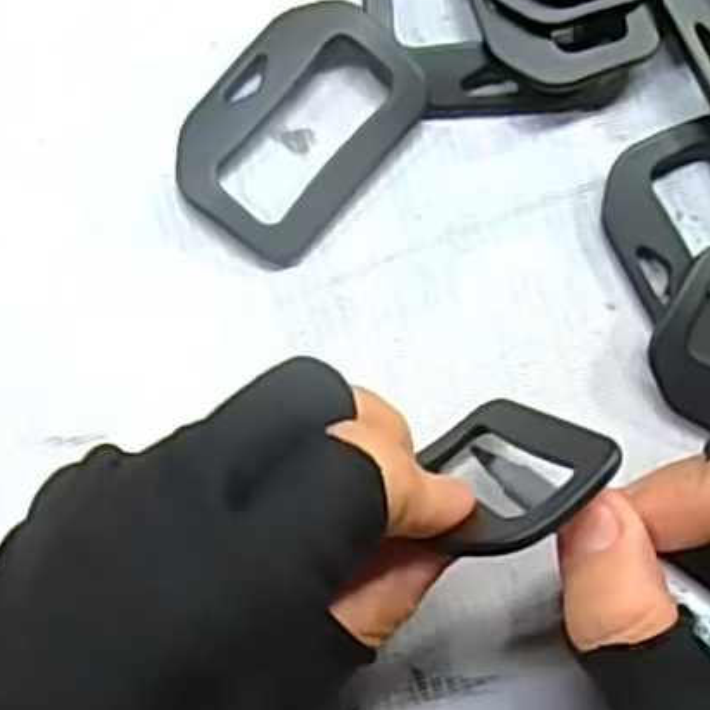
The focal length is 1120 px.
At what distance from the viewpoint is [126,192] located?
27.3 centimetres

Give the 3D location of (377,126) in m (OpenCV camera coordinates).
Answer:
(0.005, -0.054, 0.276)

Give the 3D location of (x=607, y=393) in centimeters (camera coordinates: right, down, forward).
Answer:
(6.2, 1.0, 27.6)

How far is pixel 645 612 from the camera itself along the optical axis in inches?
8.26

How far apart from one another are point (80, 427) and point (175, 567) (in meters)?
0.092

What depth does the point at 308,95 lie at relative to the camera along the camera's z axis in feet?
0.919

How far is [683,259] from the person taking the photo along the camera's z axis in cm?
27.8

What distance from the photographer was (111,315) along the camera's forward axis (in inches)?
10.59

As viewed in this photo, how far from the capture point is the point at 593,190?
11.16 inches

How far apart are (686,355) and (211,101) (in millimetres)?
129

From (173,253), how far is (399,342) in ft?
0.192

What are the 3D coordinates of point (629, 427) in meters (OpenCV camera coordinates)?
(0.068, 0.018, 0.276)

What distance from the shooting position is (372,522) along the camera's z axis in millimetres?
189

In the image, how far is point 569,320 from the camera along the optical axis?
0.915 feet

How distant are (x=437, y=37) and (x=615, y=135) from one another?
0.166 ft

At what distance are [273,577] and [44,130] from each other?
0.467ft

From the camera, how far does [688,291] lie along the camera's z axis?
0.273 meters

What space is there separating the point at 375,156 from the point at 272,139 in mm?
26
